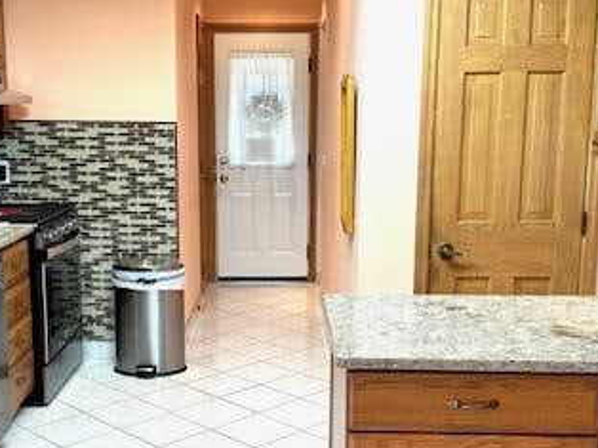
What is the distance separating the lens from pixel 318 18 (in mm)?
6489

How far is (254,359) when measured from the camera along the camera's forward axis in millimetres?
4677

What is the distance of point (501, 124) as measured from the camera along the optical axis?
10.5 feet

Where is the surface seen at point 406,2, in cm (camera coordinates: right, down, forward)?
(40, -83, 314)

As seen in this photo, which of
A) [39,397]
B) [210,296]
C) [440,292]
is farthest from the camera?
[210,296]

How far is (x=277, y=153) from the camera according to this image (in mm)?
6656

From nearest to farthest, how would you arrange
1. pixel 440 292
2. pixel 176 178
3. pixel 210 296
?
1. pixel 440 292
2. pixel 176 178
3. pixel 210 296

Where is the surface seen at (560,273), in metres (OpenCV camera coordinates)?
(1.05, 0.20, 3.30)

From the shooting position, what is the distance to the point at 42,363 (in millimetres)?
3818

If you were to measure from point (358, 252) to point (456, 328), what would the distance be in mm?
1194

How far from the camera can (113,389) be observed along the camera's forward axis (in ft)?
13.6

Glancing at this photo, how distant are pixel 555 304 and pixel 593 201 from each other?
1015mm

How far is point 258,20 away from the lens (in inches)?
256

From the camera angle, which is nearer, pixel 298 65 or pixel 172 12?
pixel 172 12

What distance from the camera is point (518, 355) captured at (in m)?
1.87

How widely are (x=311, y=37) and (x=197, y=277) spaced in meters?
2.23

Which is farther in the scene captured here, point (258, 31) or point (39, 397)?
point (258, 31)

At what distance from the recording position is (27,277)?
12.2 feet

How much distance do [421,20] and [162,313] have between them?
206 centimetres

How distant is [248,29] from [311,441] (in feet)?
12.8

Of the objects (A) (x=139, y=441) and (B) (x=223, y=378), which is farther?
(B) (x=223, y=378)

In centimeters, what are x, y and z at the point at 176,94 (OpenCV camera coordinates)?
(-68, -71, 453)

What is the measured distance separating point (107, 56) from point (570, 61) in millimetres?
2454
